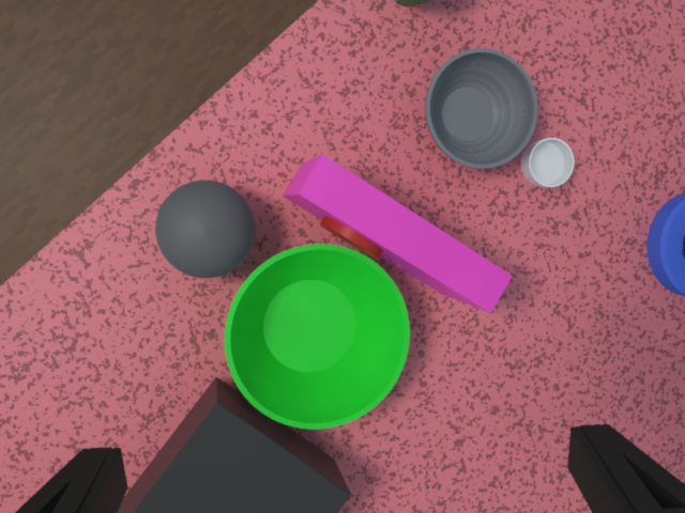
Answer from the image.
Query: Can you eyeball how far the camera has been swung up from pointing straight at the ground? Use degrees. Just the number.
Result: 12
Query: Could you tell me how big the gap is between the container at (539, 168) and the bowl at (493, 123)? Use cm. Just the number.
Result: 1.6
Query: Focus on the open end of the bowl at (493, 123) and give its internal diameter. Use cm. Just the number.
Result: 8.0
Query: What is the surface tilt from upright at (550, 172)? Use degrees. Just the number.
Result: 90
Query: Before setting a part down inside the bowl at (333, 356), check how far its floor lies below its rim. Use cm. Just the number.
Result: 4.4
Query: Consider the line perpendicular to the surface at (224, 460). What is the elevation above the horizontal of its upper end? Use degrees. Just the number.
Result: 90
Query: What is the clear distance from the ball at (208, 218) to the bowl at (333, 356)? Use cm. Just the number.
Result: 1.1
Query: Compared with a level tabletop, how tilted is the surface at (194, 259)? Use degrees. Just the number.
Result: 38
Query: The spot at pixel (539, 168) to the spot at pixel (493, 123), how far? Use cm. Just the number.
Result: 5.3
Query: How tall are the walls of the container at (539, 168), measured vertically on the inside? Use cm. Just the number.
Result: 1.2
